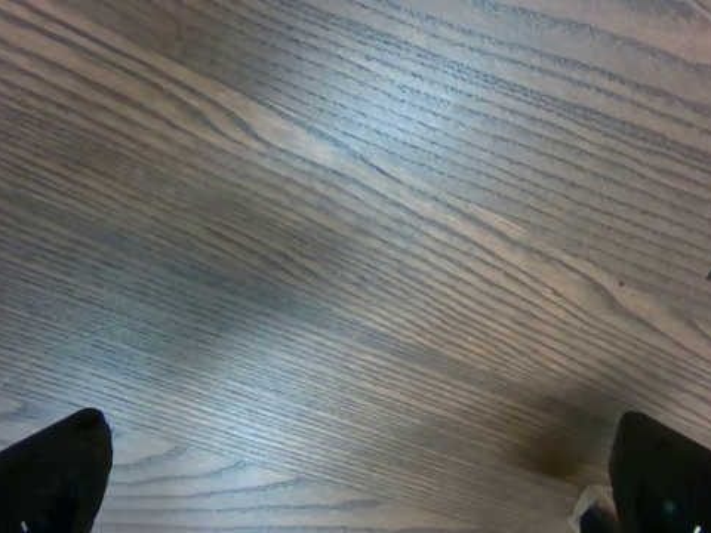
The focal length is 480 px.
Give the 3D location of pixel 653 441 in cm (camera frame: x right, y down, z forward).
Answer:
(5.1, 3.0, 8.2)

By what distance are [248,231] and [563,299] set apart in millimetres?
161

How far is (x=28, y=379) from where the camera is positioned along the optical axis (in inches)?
8.19

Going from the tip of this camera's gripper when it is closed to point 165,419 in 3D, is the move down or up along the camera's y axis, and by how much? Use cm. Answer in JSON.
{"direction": "down", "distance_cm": 3.8}

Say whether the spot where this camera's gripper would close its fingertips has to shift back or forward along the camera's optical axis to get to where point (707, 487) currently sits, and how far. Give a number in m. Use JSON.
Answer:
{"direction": "back", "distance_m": 0.026}

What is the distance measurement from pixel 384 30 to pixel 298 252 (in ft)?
0.321

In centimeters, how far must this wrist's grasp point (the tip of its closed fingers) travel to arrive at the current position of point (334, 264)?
12.7

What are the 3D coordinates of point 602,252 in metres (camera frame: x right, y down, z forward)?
(0.124, -0.007, 0.241)

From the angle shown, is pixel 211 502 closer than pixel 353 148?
No

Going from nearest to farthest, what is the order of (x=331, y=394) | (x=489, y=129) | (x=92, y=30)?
1. (x=92, y=30)
2. (x=489, y=129)
3. (x=331, y=394)

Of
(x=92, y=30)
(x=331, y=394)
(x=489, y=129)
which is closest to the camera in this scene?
(x=92, y=30)

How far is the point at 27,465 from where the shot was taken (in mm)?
71

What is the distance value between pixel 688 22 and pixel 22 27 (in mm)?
272

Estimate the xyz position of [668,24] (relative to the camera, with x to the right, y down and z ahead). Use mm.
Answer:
(139, -108, 212)

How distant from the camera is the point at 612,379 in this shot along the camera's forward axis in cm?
26.8

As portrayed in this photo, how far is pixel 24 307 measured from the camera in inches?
7.82

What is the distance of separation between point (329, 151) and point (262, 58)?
0.044 m

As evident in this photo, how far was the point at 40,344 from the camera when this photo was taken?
204 mm

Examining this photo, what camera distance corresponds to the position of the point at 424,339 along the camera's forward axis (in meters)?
0.238

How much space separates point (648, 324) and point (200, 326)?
0.233 m

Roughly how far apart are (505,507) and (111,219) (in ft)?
0.864

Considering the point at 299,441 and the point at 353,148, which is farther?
the point at 299,441

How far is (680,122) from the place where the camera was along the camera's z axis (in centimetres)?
22.7

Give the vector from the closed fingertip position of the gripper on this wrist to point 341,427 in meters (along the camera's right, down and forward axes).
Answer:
(-0.006, 0.048, 0.150)

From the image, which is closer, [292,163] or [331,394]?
[292,163]

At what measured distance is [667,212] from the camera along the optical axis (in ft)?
0.791

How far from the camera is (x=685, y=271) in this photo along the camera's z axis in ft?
0.834
